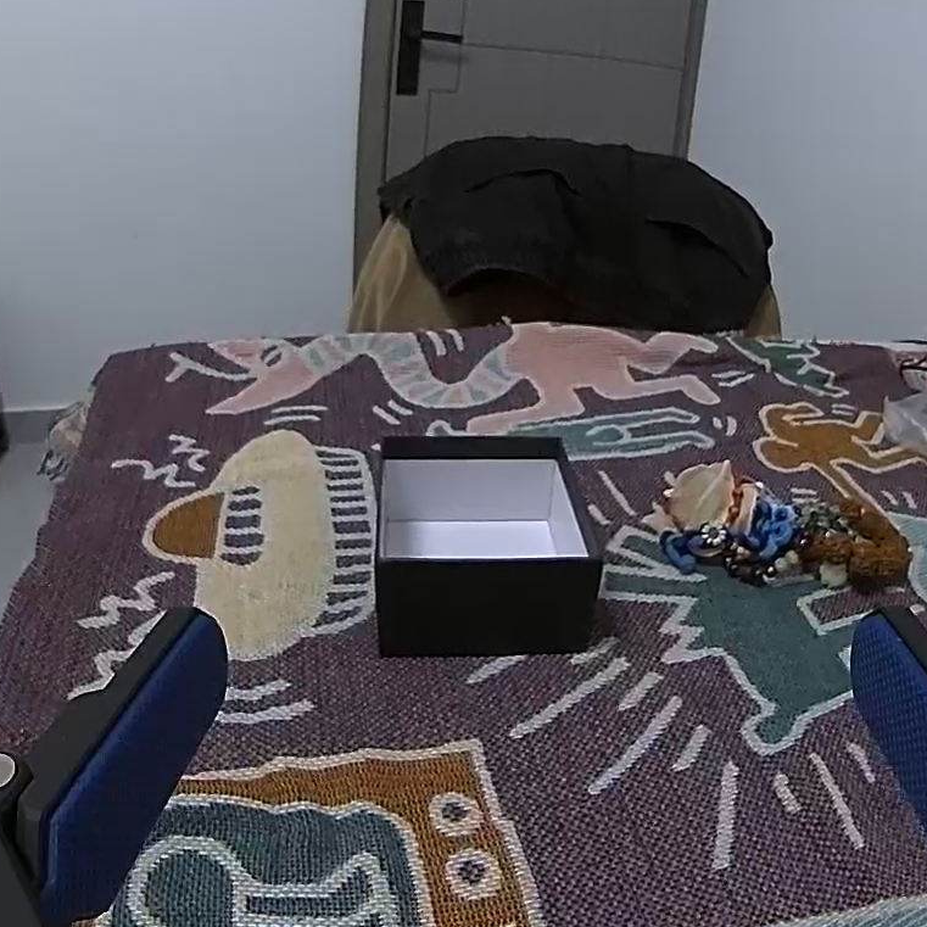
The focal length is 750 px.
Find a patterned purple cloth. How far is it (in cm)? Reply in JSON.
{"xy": [638, 877], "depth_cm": 24.4}
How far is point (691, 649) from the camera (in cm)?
36.7
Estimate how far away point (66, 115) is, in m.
1.452
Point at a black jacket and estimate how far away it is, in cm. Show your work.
Position in the image: (646, 245)
Endpoints: (381, 205), (767, 255)
Span in pixels = √((767 − 381)² + (255 − 205)²) = 389 px
Real span ≈ 49.1 cm
Distance from the camera = focal length × real span ÷ span in pixels = 750 × 49.1 ÷ 389 = 94.7 cm
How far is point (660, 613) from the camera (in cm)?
39.2
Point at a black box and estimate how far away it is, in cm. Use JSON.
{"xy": [530, 580], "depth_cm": 33.6}
